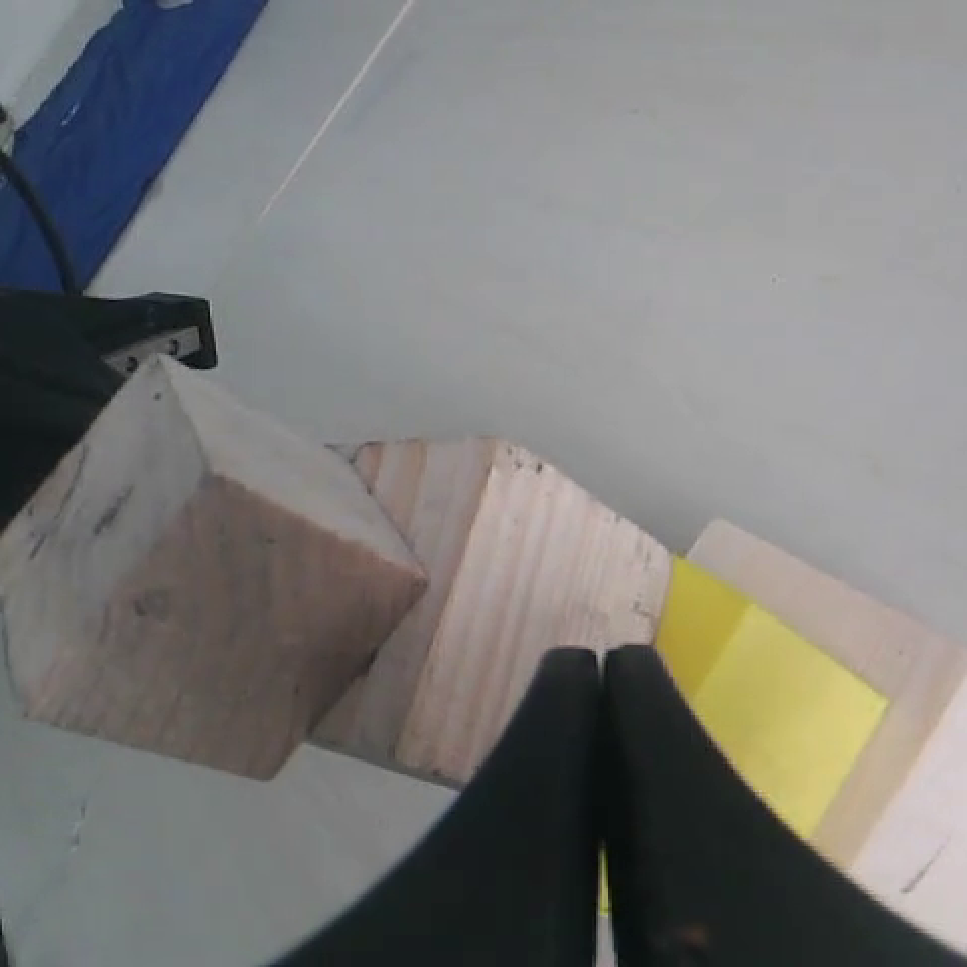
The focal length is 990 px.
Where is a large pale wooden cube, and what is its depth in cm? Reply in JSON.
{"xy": [204, 575], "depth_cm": 12.5}
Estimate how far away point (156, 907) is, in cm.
46.5
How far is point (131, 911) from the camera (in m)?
0.47
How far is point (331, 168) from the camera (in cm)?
73.0
